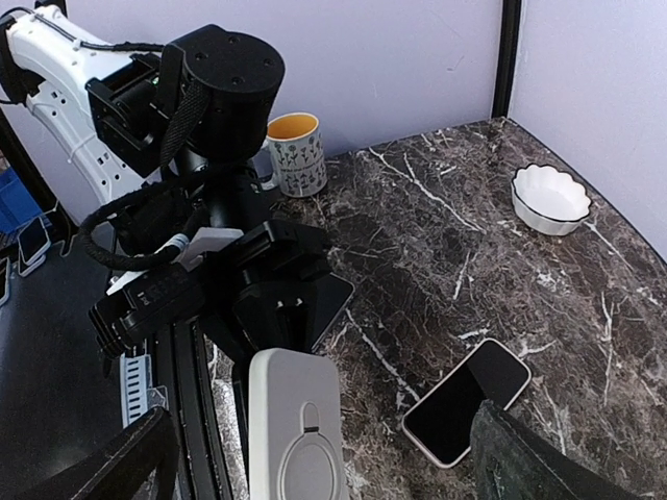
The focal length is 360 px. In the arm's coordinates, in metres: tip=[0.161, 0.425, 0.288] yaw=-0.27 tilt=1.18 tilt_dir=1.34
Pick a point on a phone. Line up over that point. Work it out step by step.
Phone: at (492, 374)
Going straight down, the gripper lands at: (346, 475)
Offset right in the image ~ 0.159 m
Offset up in the image ~ 0.107 m
Image right, in the arm's axes = (cos(yaw), sin(yaw)) = (cos(-0.27), sin(-0.27)) = (0.964, -0.267)
Image up, in the arm's axes = (-sin(yaw), cos(yaw)) = (0.267, 0.964)
Move = offset right * image right + offset up * image up = 0.159 * (0.964, -0.267) + 0.107 * (0.267, 0.964) = (0.182, 0.061) m
New position = tip + move = (0.161, 0.425) + (0.182, 0.061) = (0.343, 0.486) m
Length of the move = sqrt(0.182**2 + 0.061**2) = 0.192 m
Lined up before the move (within 0.02 m)? 0.192 >= 0.02, so no
